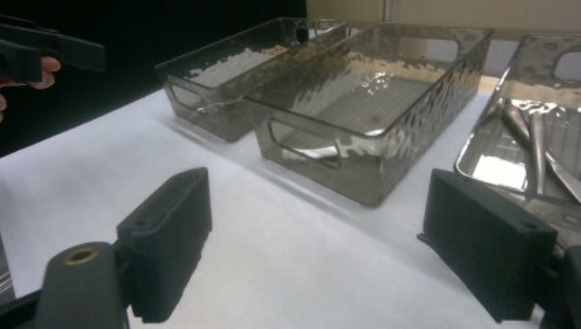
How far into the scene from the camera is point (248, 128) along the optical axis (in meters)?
0.383

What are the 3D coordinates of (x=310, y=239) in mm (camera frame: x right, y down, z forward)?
(17, 61, 244)

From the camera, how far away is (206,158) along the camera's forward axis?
1.176 feet

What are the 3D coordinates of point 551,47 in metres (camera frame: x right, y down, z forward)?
(0.274, -0.123, 0.310)

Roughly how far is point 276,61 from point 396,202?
23.2 centimetres

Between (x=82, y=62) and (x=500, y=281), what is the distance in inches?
13.93

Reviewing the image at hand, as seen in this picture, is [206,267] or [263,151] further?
[263,151]

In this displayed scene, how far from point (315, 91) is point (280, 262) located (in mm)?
228

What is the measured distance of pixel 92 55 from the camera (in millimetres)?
286

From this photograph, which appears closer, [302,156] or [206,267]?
[206,267]

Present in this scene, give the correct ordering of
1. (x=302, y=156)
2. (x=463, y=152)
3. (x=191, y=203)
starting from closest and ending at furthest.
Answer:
(x=191, y=203)
(x=463, y=152)
(x=302, y=156)

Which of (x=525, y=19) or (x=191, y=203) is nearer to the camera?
(x=191, y=203)

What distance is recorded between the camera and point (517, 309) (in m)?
0.065

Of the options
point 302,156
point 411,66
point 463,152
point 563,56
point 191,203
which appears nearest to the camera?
point 191,203

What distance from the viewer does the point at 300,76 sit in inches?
13.78

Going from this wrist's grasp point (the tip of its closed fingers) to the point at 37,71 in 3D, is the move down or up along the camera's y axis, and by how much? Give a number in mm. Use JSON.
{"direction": "up", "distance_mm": 73}

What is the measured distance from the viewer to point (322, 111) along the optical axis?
399mm

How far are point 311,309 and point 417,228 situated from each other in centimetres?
10.5

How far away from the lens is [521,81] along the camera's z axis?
34.4 centimetres

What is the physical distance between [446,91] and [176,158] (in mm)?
309

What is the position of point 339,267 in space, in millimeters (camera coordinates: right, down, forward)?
(36, 77, 220)

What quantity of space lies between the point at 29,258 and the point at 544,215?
395 millimetres

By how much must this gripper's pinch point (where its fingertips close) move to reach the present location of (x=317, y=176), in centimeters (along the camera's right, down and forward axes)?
(1.7, 0.5, 17.3)

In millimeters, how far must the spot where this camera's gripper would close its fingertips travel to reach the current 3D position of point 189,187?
52

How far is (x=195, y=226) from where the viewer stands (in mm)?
72

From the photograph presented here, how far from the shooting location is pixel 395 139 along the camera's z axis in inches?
9.15

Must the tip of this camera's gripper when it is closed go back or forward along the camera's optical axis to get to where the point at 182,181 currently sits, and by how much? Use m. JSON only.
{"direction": "back", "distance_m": 0.038}
